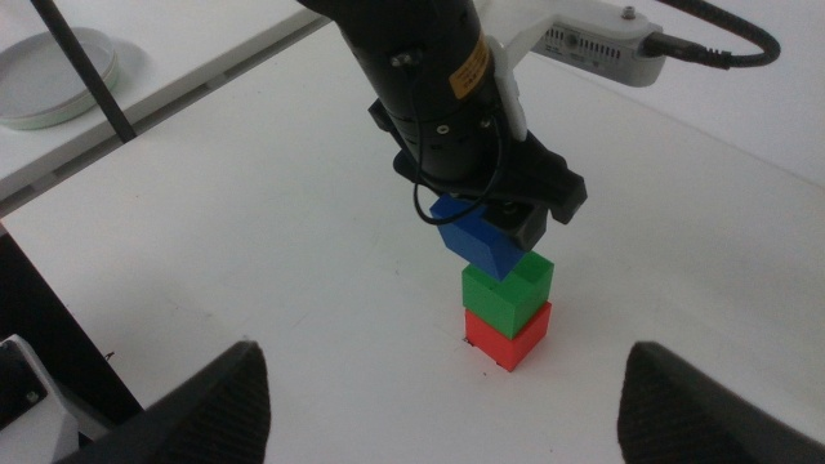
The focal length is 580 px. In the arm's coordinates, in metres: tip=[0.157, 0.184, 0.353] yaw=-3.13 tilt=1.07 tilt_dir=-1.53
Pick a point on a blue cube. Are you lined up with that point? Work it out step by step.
Blue cube: pixel (480, 241)
Going straight down, the gripper lands: below the picture
Gap right in the picture ≈ 0.026 m
Gap up in the picture ≈ 0.180 m
Picture right, in the arm's axes = (cos(yaw), sin(yaw)) = (cos(-3.13), sin(-3.13)) = (-1.000, -0.012)
Picture up, in the arm's axes = (-sin(yaw), cos(yaw)) = (0.012, -1.000)
Move = gap right * picture right + gap up * picture up = 0.026 * (-1.000, -0.012) + 0.180 * (0.012, -1.000) = (-0.024, -0.180) m
Target = tip + move = (0.157, 0.184) + (-0.024, -0.180) = (0.133, 0.004) m
Distance to move = sqrt((-0.024)^2 + (-0.180)^2) = 0.182 m
Lined up (within 0.02 m)? 0.182 >= 0.02, so no
